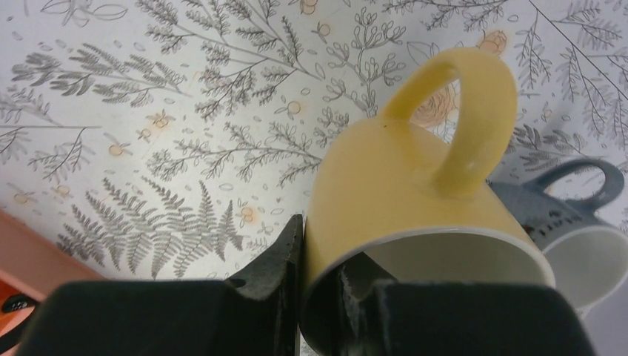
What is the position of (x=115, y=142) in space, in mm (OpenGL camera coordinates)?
(-146, 29, -230)

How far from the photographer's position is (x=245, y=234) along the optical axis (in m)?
0.272

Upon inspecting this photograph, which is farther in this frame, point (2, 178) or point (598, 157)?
point (598, 157)

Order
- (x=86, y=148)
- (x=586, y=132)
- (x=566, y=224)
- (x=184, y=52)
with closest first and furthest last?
(x=566, y=224) → (x=184, y=52) → (x=86, y=148) → (x=586, y=132)

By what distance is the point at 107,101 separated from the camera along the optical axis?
8.59 inches

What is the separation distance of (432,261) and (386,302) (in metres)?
0.116

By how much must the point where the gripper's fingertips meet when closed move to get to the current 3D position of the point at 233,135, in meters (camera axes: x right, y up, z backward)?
(-0.060, 0.052, -0.085)

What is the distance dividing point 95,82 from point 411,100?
0.682 ft

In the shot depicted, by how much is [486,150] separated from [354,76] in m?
0.157

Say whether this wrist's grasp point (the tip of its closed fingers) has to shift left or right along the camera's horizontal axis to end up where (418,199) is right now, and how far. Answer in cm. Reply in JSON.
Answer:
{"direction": "right", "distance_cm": 3.0}

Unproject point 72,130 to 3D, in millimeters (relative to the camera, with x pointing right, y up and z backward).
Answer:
(-173, 36, -225)

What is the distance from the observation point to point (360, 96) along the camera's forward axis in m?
0.229

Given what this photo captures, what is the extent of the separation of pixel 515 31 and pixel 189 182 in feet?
0.847

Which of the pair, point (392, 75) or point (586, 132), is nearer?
point (392, 75)

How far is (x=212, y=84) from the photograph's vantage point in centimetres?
21.8

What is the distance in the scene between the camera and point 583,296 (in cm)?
21.1

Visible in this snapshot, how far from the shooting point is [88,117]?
222mm

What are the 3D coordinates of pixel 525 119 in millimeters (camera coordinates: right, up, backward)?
(160, 48, -244)

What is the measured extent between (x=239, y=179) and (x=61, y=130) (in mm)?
128

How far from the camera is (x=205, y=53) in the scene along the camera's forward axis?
0.688 feet

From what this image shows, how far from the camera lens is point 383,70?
0.222 metres

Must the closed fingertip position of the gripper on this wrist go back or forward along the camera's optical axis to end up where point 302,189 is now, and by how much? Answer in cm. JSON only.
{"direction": "forward", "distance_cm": 10.8}

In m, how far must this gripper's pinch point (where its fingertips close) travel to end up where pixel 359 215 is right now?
0.057

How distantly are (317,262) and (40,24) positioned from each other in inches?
9.19

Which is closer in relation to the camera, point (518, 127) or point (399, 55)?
point (399, 55)

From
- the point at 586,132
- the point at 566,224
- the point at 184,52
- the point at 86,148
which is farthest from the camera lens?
the point at 586,132

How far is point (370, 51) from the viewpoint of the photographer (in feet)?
0.709
